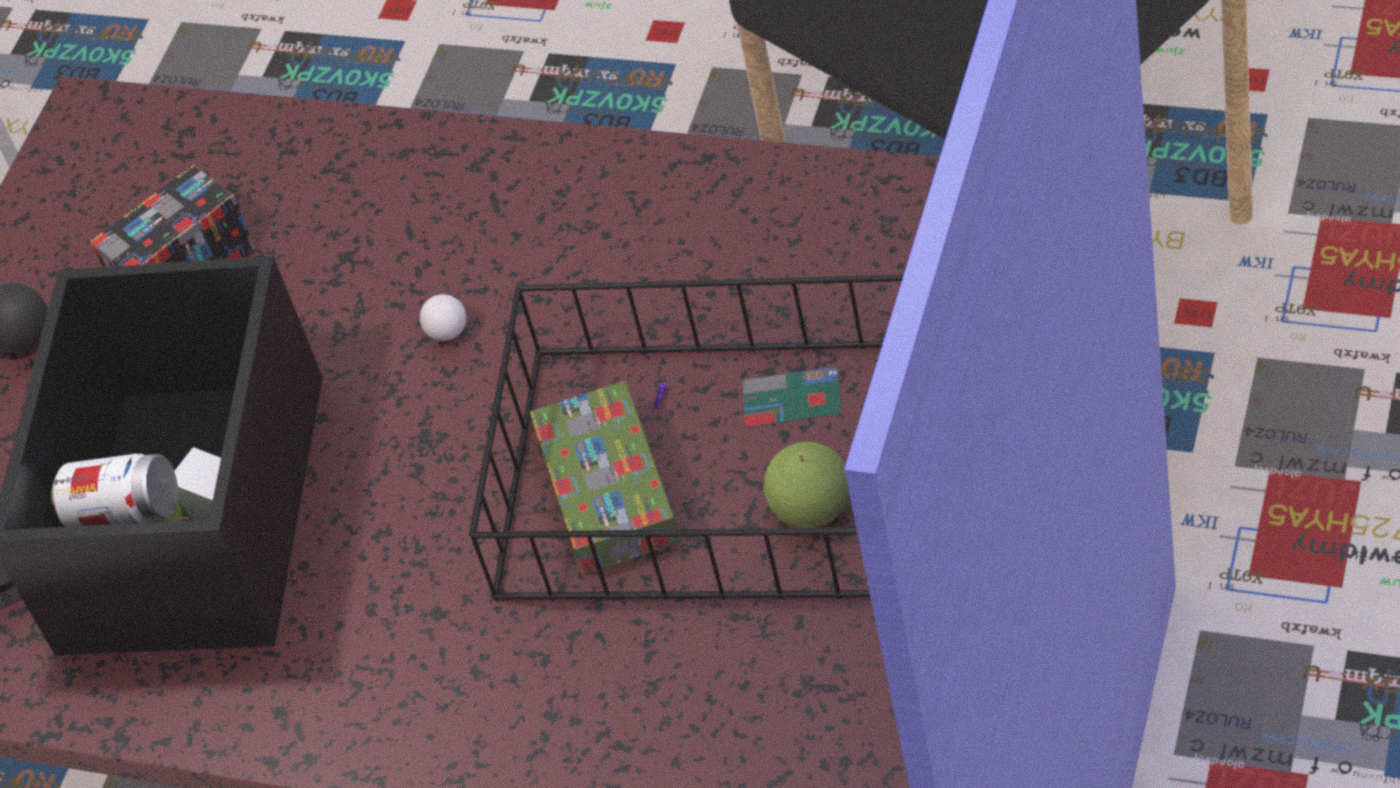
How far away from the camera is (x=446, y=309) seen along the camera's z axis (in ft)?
8.990

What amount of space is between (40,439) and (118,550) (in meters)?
0.158

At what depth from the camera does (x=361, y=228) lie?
2880 mm

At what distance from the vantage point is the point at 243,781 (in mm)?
2497

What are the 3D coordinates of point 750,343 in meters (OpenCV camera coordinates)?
(0.046, -0.046, 2.693)

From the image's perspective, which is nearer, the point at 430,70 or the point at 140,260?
the point at 140,260

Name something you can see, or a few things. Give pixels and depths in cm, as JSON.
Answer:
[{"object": "jar", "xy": [115, 491], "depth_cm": 253.6}, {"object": "ball", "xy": [443, 317], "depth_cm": 273.9}]

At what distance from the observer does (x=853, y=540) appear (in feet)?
8.367

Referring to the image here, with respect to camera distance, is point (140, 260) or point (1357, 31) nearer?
point (140, 260)

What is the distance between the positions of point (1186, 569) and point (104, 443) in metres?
1.229

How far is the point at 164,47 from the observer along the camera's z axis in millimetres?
4113

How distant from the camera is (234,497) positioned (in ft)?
8.180

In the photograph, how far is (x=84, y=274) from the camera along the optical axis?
2.660 metres

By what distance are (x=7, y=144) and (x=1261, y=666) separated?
65.78 inches

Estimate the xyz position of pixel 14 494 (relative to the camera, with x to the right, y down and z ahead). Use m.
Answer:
(-0.577, 0.085, 2.514)

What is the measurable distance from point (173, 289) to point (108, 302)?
0.066 metres

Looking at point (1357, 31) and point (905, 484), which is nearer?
point (905, 484)

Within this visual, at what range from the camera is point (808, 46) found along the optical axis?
325.0 cm
